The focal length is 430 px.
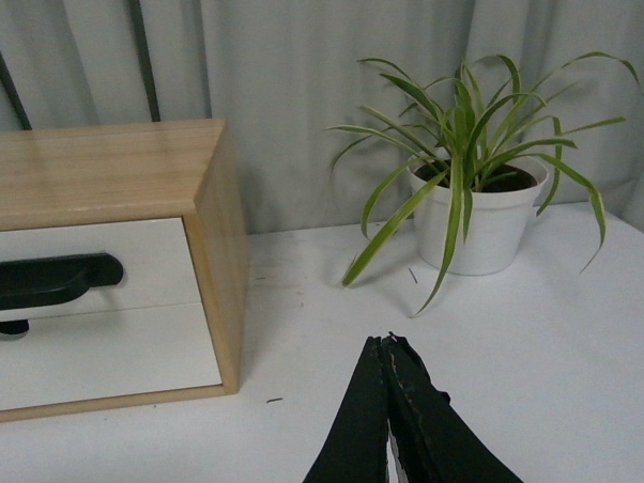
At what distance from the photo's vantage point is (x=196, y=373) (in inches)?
15.71

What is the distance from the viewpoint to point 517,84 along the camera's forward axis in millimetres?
583

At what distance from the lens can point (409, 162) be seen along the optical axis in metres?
0.549

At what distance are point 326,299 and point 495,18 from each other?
0.426 metres

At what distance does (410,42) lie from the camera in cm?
57.1

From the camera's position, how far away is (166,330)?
0.367 m

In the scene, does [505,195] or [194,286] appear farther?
[505,195]

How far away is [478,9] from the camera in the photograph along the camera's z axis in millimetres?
543

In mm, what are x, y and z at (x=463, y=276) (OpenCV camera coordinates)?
(193, 48, 577)

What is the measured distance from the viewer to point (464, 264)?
56.5cm

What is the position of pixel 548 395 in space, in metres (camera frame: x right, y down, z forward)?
(0.218, 0.149, 0.401)

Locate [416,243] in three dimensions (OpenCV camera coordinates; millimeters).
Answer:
(141, 3, 635)

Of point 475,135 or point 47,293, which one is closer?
point 47,293

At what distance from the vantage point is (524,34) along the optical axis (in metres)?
0.572

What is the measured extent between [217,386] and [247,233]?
335mm

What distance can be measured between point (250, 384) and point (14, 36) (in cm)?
49.2

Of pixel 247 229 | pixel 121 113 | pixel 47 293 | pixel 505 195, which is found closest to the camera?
pixel 47 293

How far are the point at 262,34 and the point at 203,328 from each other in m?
0.381

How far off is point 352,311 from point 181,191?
0.277 m

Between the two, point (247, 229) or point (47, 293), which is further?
point (247, 229)

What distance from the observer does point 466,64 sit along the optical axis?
0.576m

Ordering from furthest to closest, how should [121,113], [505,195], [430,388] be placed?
[121,113], [505,195], [430,388]

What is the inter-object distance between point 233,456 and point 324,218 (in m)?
0.419
